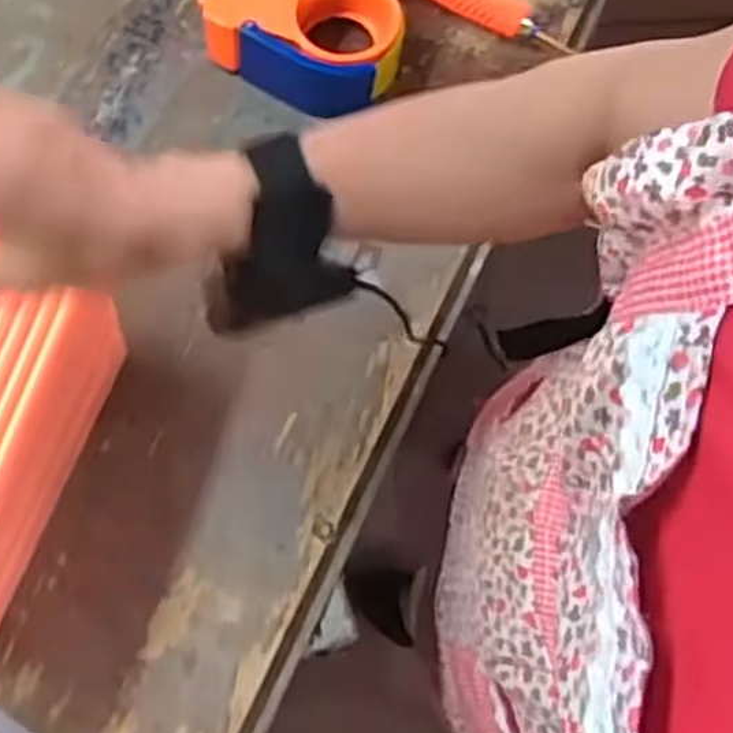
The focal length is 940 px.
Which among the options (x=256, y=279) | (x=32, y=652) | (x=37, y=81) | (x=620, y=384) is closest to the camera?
(x=620, y=384)

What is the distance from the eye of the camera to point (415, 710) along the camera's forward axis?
1.30m

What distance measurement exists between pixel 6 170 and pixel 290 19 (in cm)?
36.1

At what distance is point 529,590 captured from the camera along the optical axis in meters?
0.48

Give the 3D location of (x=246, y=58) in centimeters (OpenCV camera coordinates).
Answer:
(-9.1, -23.4, 67.9)

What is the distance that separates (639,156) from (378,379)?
0.36 meters

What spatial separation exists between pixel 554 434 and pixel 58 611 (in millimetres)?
328

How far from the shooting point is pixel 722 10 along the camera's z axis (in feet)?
4.90

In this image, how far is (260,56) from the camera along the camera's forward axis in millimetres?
676

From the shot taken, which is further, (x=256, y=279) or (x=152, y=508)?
(x=152, y=508)

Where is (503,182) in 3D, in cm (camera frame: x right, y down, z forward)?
(5.7, -8.0, 40.7)

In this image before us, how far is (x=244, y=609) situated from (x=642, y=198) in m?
0.41

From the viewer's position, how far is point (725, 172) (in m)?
0.28

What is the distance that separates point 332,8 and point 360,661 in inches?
35.85

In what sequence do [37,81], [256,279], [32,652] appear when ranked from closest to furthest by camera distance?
[256,279]
[32,652]
[37,81]

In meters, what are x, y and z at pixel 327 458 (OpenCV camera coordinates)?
(-0.029, 0.057, 0.629)

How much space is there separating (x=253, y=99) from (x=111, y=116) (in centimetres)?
11.0

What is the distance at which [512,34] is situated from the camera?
692mm

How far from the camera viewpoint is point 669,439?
0.30m

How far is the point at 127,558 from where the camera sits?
0.61m

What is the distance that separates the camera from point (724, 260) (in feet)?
0.94

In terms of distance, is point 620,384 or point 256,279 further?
point 256,279
